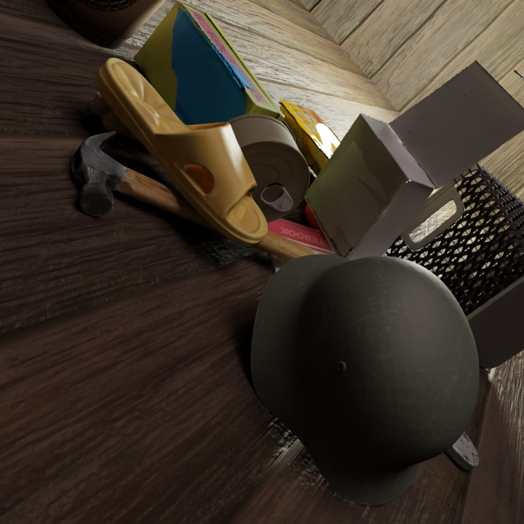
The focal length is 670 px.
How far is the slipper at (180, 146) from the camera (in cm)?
75.6
